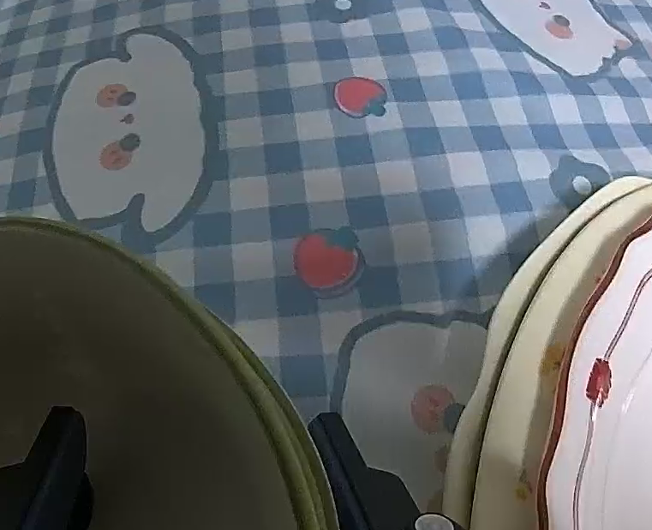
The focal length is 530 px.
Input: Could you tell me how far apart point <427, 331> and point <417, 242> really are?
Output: About 3.3 centimeters, straight-line.
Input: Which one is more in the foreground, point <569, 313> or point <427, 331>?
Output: Going with point <569, 313>.
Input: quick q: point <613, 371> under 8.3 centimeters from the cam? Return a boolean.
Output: false
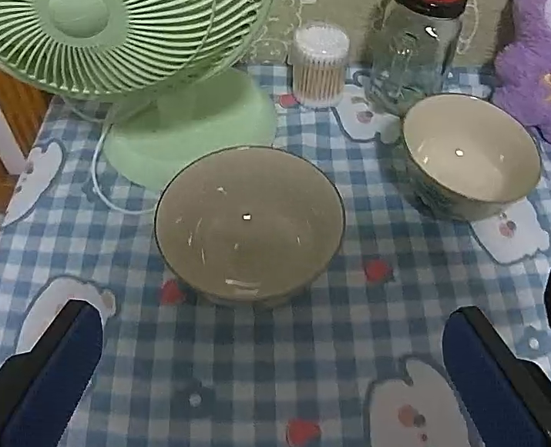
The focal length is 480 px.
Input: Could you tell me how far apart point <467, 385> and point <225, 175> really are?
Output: About 27.5 centimeters, straight-line.
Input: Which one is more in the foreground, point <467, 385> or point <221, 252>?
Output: Going with point <467, 385>.
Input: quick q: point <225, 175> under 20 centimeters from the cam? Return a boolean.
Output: false
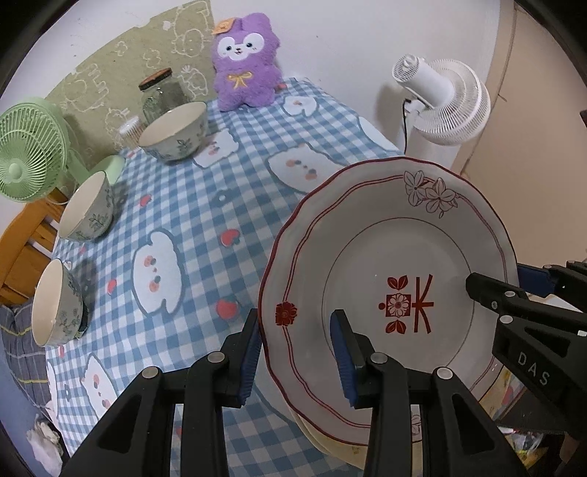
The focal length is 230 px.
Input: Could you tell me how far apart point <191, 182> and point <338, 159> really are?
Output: About 21.0 centimeters, straight-line.
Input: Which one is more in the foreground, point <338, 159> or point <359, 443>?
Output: Going with point <359, 443>.
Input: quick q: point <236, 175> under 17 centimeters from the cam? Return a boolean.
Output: false
